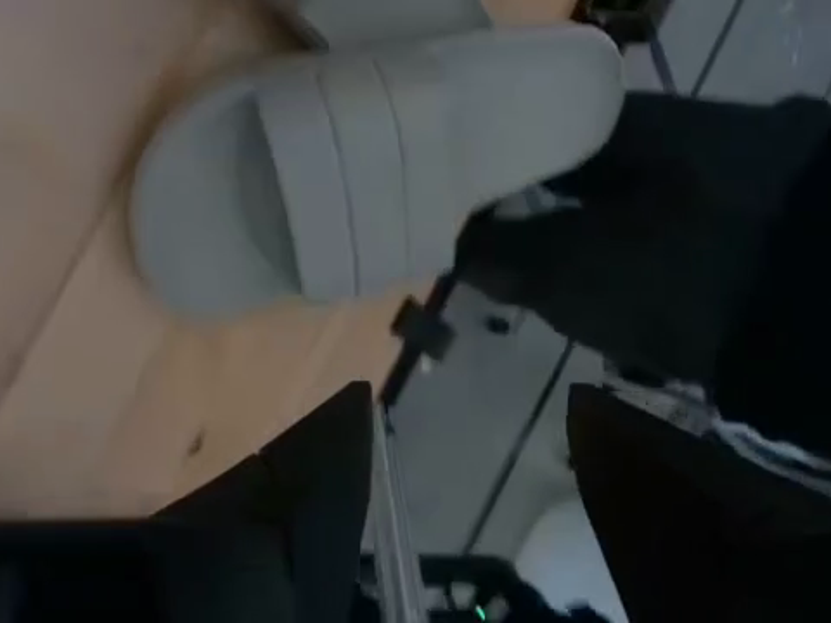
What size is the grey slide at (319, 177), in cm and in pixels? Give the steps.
True size ≈ 24.2 cm
Opposite edges: (132, 212), (612, 124)
Apparent size = √((612 − 132)² + (212 − 124)²) = 488 px
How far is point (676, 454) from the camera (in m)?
0.074
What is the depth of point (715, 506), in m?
0.061
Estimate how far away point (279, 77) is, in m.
0.213
